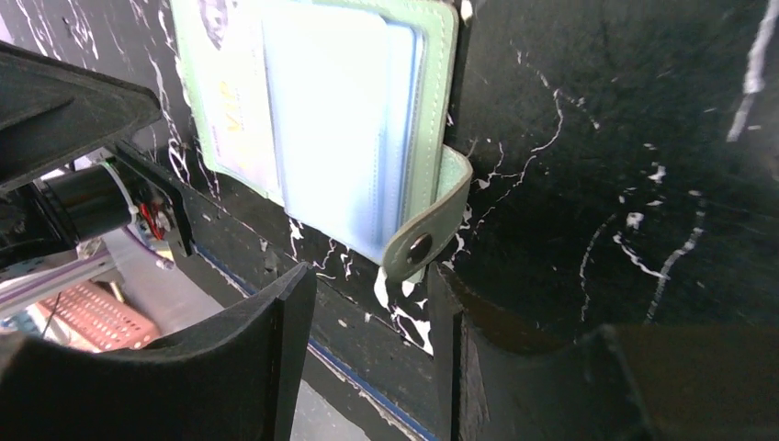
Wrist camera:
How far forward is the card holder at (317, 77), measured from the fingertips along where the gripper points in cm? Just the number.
5.5

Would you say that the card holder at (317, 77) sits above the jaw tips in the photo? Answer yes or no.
yes

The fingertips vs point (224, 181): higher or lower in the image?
lower

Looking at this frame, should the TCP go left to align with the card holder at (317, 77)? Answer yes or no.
yes

